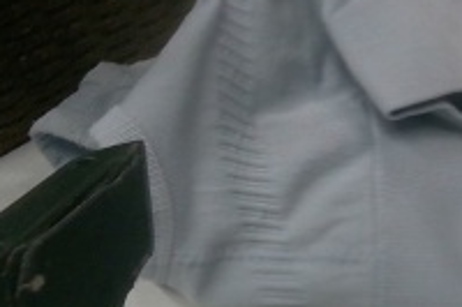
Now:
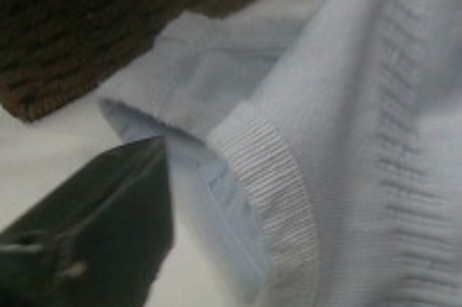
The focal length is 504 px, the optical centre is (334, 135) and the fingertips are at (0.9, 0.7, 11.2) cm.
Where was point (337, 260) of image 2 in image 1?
[188, 212]
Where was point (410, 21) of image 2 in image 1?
[242, 48]
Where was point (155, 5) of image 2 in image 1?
[87, 63]
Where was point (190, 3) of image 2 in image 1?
[117, 60]
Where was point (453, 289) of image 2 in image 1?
[280, 231]
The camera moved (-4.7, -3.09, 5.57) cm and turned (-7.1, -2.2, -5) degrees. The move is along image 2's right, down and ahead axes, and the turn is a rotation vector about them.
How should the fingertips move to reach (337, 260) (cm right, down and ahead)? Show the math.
Same point in image 1: (188, 212)
Lens distortion: small
Without the rotation = (188, 212) rotated by (7.1, 2.2, 5) degrees = (207, 137)
Shift in x = 207 - 337 = -130 px
Pixels from centre = 207 - 334 = -127 px
Depth = (focal length * move right - pixels from centre * move ahead) / shift = (504 * (-4.7) - (-127) * 5.57) / (-130) = (-2368.8 - (-707.39)) / (-130) = -1661.41 / (-130) = 12.8 cm
Right of the camera = (x - centre x) * depth / focal length = (337 - 334) * 12.8 / 504 = 0.1 cm
Down from the camera = (y - centre y) * depth / focal length = (260 - 135) * 12.8 / 504 = 3.2 cm
Offset = (right, down, depth) - fingertips = (0.1, 3.2, 12.8) - (0.9, 0.7, 11.2) = (-0.8, 2.5, 1.6) cm
Is that point where the fingertips would close? no
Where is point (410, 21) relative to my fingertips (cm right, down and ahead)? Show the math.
Same point in image 1: (242, 48)
Lens distortion: small
Without the rotation = (242, 48) rotated by (7.1, 2.2, 5) degrees = (270, -24)
Shift in x = 270 - 410 = -140 px
Pixels from centre = 270 - 334 = -64 px
Depth = (focal length * move right - pixels from centre * move ahead) / shift = (504 * (-4.7) - (-64) * 5.57) / (-140) = (-2368.8 - (-356.48)) / (-140) = -2012.32 / (-140) = 14.4 cm
Right of the camera = (x - centre x) * depth / focal length = (410 - 334) * 14.4 / 504 = 2.2 cm
Down from the camera = (y - centre y) * depth / focal length = (21 - 135) * 14.4 / 504 = -3.3 cm
Offset = (right, down, depth) - fingertips = (2.2, -3.3, 14.4) - (0.9, 0.7, 11.2) = (1.3, -4.0, 3.2) cm
Is that point where the fingertips would close? no
